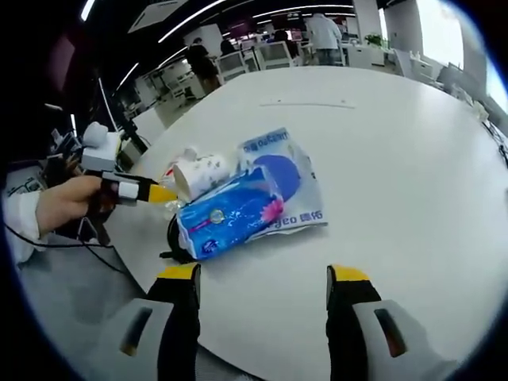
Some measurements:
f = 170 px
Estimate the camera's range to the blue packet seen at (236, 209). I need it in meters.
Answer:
0.211 meters
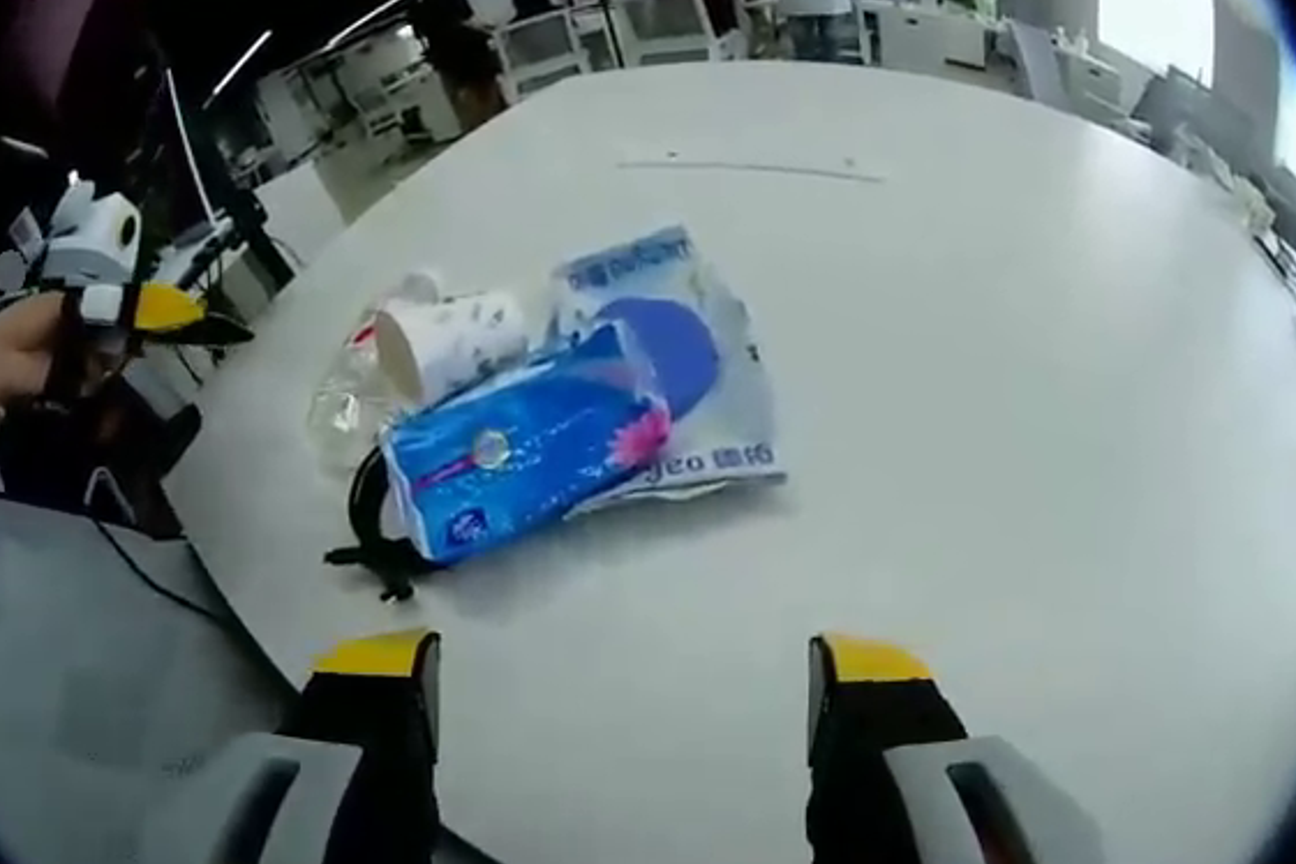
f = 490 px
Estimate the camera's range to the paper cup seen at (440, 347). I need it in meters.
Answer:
0.255 meters
